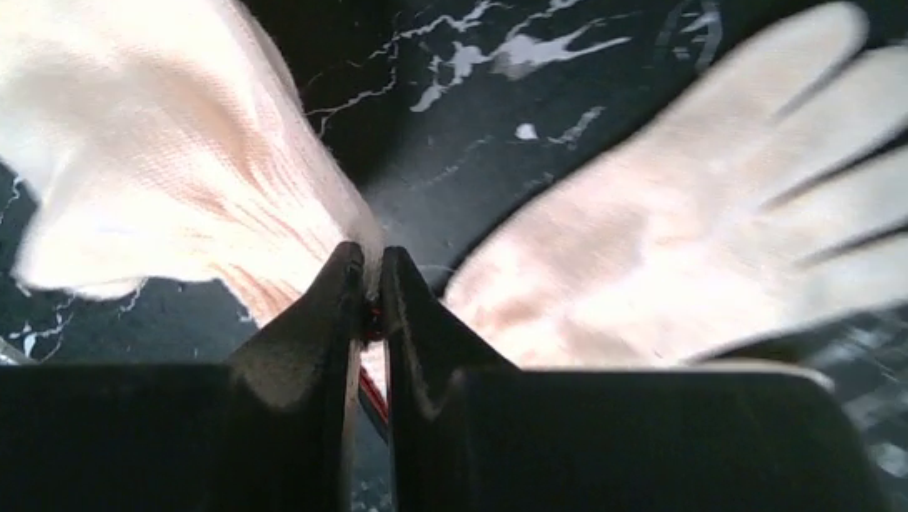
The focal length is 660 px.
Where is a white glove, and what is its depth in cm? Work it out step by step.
Position in the image: (700, 239)
Endpoints: (466, 259), (871, 152)
Span in pixels = √((871 - 466)² + (259 - 152)²) = 419 px
Physical span ≈ 13.3 cm
Distance from the camera = focal length × physical span / span in pixels = 660 × 13.3 / 419 = 20.9 cm
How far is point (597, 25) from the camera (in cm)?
18.6
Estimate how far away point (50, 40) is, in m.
0.178
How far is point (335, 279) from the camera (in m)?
0.118
